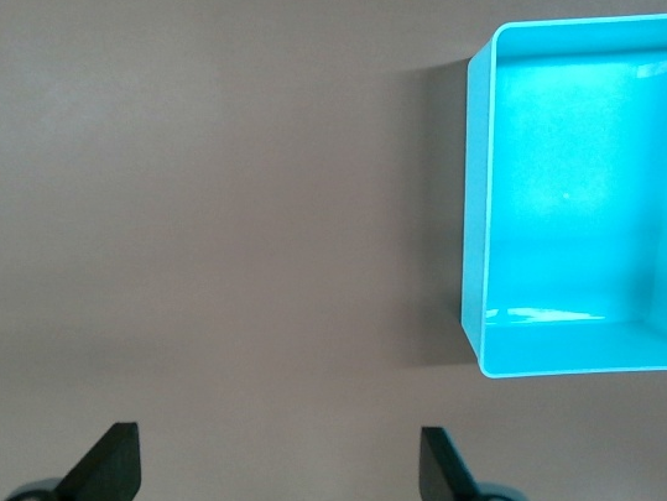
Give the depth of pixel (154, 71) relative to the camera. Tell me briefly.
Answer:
About 0.432 m.
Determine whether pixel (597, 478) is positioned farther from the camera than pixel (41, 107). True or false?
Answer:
true
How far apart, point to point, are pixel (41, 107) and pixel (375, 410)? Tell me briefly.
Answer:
Roughly 0.452 m.
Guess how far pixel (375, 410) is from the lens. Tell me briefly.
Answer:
0.522 m from the camera.
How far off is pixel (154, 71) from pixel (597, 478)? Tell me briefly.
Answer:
That's roughly 0.641 m.
